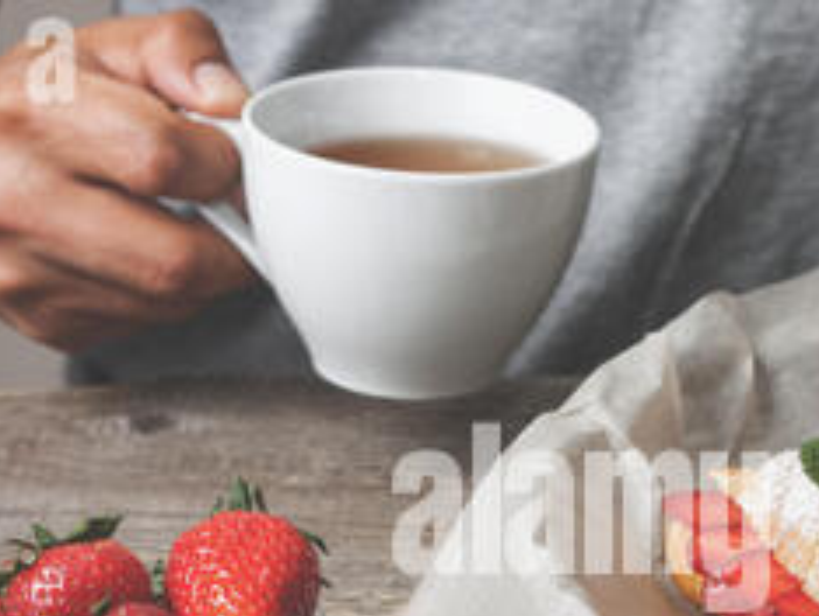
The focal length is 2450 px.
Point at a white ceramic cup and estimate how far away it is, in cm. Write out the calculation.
Location: (407, 229)
Edge pixels: (201, 208), (575, 236)
Size in pixels = sqrt((575 - 201)**2 + (236 - 208)**2) = 375 px
True size ~ 10.2 cm
Depth = focal length * true size / size in pixels = 2450 * 10.2 / 375 = 66.6 cm
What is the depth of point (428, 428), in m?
0.741
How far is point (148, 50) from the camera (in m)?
0.714
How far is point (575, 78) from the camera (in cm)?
82.3
